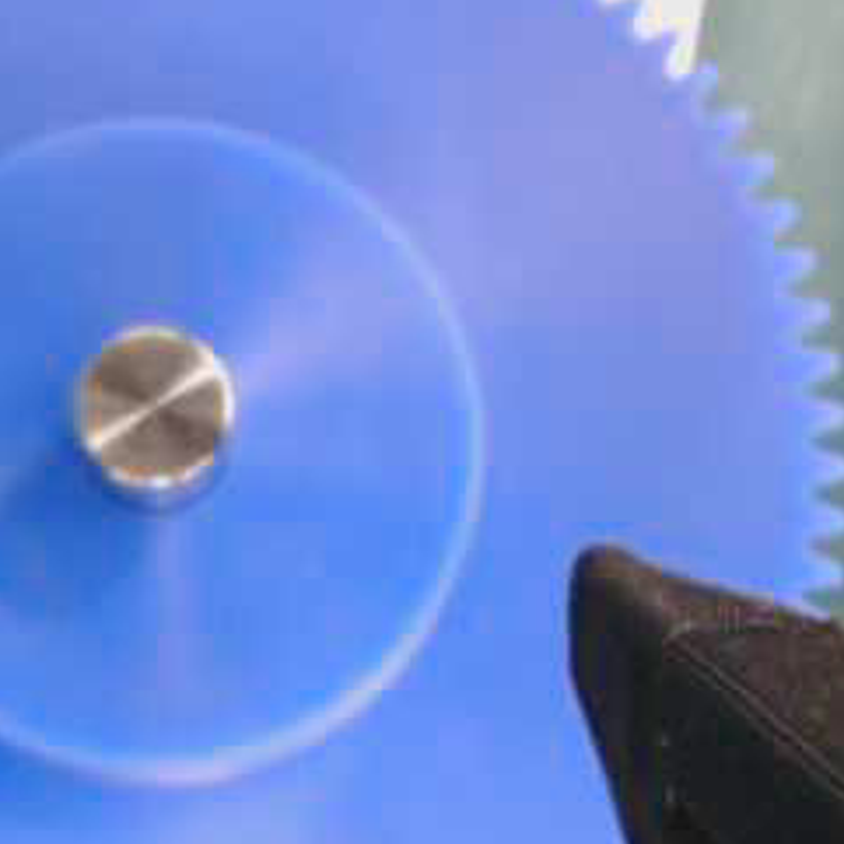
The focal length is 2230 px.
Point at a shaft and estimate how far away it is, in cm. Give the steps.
Position in the image: (155, 411)
Edge pixels: (154, 327), (154, 495)
Apparent size = 495 − 327 = 168 px
True size ≈ 1.1 cm
Distance = focal length × true size / apparent size = 2230 × 1.1 / 168 = 14.6 cm
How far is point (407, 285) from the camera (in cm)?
16.2
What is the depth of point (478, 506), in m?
0.166
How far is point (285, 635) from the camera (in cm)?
16.0
